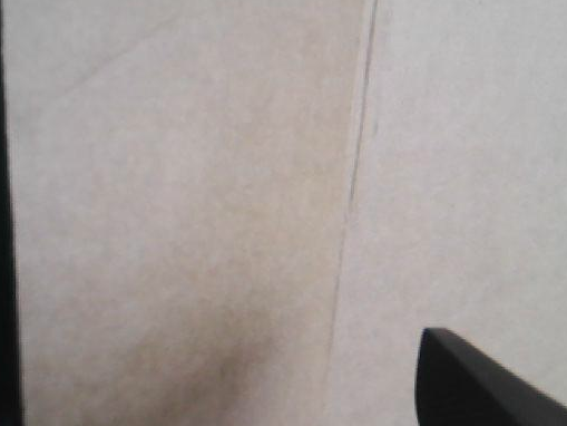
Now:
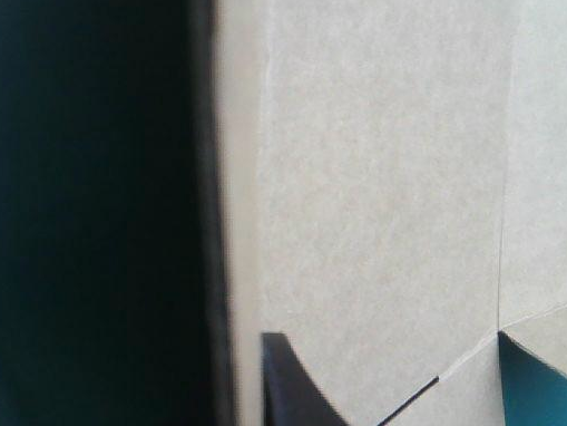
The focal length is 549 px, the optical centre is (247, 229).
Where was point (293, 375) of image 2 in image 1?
on the gripper
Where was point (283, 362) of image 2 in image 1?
on the gripper
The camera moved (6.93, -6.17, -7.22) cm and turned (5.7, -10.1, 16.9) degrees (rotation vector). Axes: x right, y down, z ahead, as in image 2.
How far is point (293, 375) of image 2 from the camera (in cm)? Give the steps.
In image 1: it moves with the camera, so can't triangulate
Depth by eye ≈ 9.6 cm
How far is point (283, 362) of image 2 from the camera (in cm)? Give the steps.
In image 1: it moves with the camera, so can't triangulate
Depth by eye ≈ 10.0 cm
